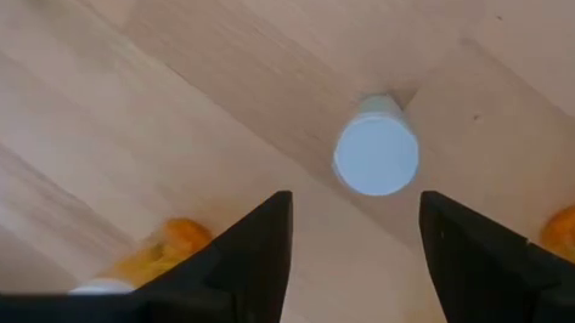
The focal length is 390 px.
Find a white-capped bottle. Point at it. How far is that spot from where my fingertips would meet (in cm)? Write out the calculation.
Where the fingertips would meet: pixel (369, 207), depth ≈ 10.9 cm
White-capped bottle: pixel (376, 152), depth ≈ 11.7 cm
Forward = object depth - fingertip depth = 11.7 - 10.9 = 0.8 cm
Right of the fingertips ≈ 0.3 cm
Down from the fingertips ≈ -1.5 cm
Total distance = sqrt(forward^2 + right^2 + down^2) = sqrt(0.8^2 + 0.3^2 + (-1.5)^2) = 1.7 cm
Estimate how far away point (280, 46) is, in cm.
17.7
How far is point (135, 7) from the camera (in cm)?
18.2
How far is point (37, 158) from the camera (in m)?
0.210
